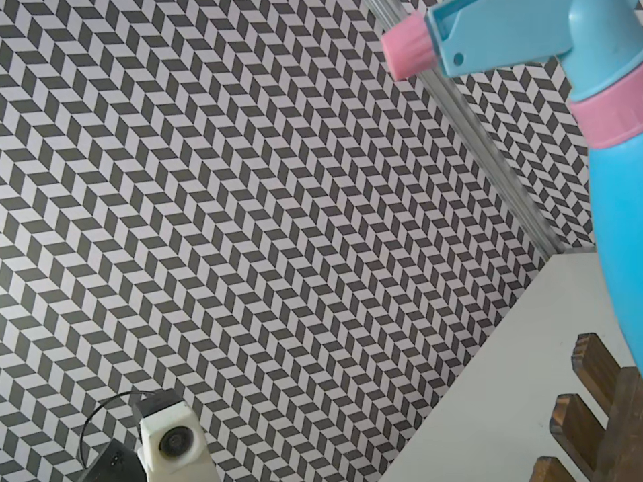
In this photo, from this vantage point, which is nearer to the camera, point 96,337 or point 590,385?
point 590,385

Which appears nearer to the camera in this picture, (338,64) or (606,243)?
(606,243)

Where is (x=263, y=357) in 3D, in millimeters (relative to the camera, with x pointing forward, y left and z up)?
(721, 94, -181)

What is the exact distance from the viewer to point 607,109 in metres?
0.146

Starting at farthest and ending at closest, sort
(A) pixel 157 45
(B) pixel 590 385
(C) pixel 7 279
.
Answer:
(A) pixel 157 45 > (C) pixel 7 279 > (B) pixel 590 385

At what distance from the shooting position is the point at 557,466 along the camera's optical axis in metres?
0.207

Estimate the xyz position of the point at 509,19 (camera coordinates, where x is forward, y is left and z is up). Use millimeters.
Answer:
(138, -53, 58)

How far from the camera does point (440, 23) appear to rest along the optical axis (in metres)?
0.142

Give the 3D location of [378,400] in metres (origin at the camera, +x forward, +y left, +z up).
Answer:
(0.794, -0.101, -0.269)

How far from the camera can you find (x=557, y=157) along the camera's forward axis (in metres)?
0.755

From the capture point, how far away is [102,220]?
2.095 feet

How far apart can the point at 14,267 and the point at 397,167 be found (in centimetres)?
62.0

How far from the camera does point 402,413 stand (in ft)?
2.616

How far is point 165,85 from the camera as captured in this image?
0.678 m

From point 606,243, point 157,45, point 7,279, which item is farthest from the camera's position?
point 157,45

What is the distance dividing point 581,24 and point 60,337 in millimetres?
679

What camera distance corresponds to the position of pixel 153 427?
26.1cm

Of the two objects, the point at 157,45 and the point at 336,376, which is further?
the point at 336,376

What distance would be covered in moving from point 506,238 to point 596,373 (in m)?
0.698

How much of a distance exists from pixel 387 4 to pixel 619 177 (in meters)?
0.702

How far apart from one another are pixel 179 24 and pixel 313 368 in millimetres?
543

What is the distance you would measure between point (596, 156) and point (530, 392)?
1.822ft

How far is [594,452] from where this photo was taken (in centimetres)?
22.2
